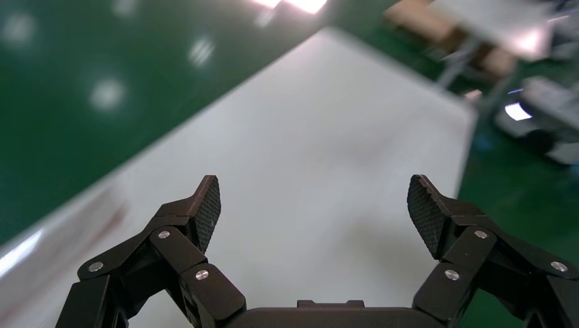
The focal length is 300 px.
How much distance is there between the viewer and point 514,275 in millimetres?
96

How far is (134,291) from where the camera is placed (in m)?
0.10

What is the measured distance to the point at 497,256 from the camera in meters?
0.10

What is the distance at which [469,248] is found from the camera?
0.10 meters

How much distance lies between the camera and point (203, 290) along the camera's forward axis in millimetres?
81

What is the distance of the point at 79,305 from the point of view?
0.257 feet

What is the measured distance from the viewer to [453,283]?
8.1cm
